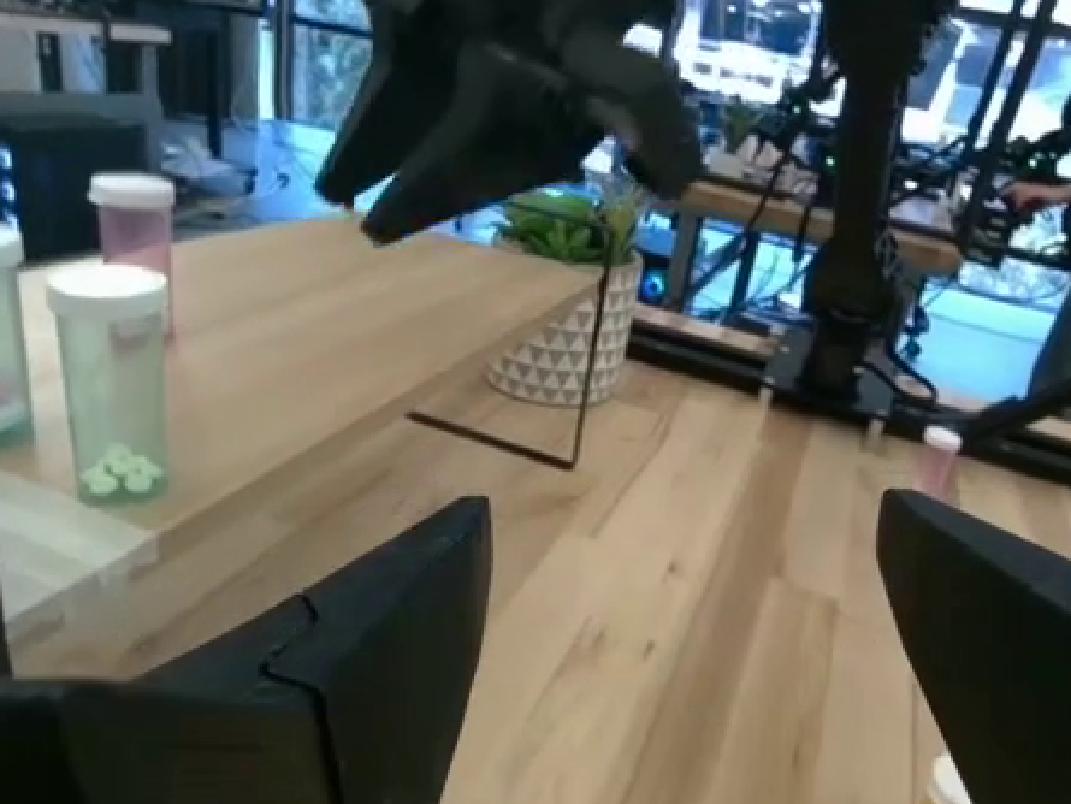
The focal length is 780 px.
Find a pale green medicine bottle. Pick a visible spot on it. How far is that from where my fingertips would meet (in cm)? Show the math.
Where the fingertips would meet: pixel (684, 529), depth ≈ 11.0 cm
Pale green medicine bottle: pixel (104, 297), depth ≈ 19.1 cm
Forward = object depth - fingertip depth = 19.1 - 11.0 = 8.1 cm
Right of the fingertips ≈ -13.6 cm
Down from the fingertips ≈ -4.3 cm
Distance = √(forward² + right² + down²) = √(8.1² + (-13.6)² + (-4.3)²) = 16.4 cm
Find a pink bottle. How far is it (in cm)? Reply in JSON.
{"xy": [131, 196], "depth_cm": 28.6}
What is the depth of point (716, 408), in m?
0.730
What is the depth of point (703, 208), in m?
2.027
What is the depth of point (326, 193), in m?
0.286
